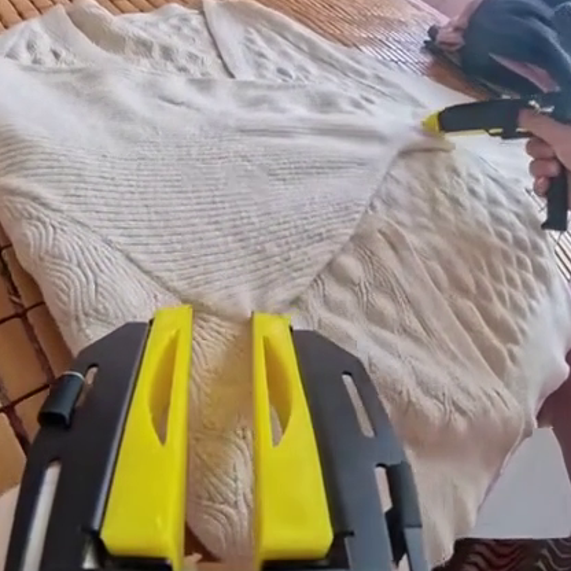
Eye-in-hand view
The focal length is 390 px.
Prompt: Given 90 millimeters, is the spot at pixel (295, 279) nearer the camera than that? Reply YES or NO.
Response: NO

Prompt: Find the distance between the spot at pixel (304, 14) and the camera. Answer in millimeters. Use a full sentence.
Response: The camera is separated from the spot at pixel (304, 14) by 588 millimeters.

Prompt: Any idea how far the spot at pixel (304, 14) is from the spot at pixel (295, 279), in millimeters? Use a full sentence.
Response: Going straight from the spot at pixel (304, 14) to the spot at pixel (295, 279) covers 601 millimeters.

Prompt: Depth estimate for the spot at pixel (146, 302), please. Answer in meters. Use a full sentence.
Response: The z-distance from the camera to the spot at pixel (146, 302) is 0.170 meters.

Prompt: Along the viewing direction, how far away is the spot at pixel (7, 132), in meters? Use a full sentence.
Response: The camera is separated from the spot at pixel (7, 132) by 0.184 meters.

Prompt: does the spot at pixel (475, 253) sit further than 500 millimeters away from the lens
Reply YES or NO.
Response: NO

